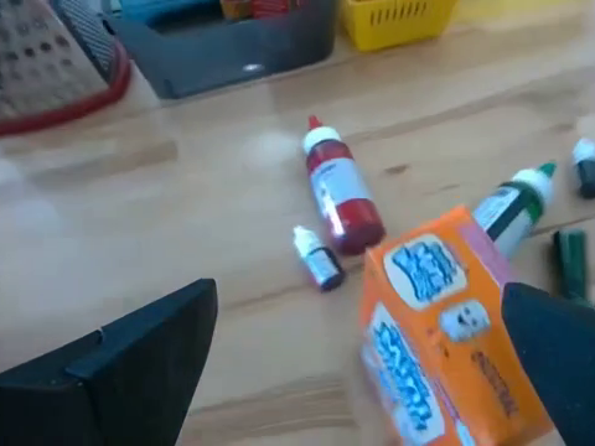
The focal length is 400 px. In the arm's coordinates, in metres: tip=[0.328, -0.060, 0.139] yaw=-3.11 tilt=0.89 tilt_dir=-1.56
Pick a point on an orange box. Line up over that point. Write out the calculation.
Orange box: at (460, 398)
Where the gripper would land: (336, 385)
Offset right in the image ≈ 0.028 m
Offset up in the image ≈ -0.024 m
Image right, in the arm's axes = (cos(yaw), sin(yaw)) = (cos(-3.11), sin(-3.11)) = (-1.000, -0.032)
Image up, in the arm's axes = (-sin(yaw), cos(yaw)) = (0.032, -1.000)
Move = offset right × image right + offset up × image up = 0.028 × (-1.000, -0.032) + (-0.024) × (0.032, -1.000) = (-0.029, 0.023) m
Target = tip + move = (0.328, -0.060) + (-0.029, 0.023) = (0.299, -0.037) m
Distance to move = √((-0.029)² + 0.023²) = 0.037 m
Lined up before moving (within 0.02 m)? 0.037 ≥ 0.02, so no
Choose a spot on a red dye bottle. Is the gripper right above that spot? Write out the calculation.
Red dye bottle: at (347, 208)
Where the gripper would land: (336, 385)
Offset right in the image ≈ 0.007 m
Offset up in the image ≈ 0.101 m
Image right, in the arm's axes = (cos(yaw), sin(yaw)) = (cos(-3.11), sin(-3.11)) = (-1.000, -0.032)
Image up, in the arm's axes = (-sin(yaw), cos(yaw)) = (0.032, -1.000)
Move = offset right × image right + offset up × image up = 0.007 × (-1.000, -0.032) + 0.101 × (0.032, -1.000) = (-0.004, -0.101) m
Target = tip + move = (0.328, -0.060) + (-0.004, -0.101) = (0.324, -0.161) m
Distance to move = √((-0.004)² + (-0.101)²) = 0.101 m
Lined up (within 0.02 m)? 0.101 ≥ 0.02, so no
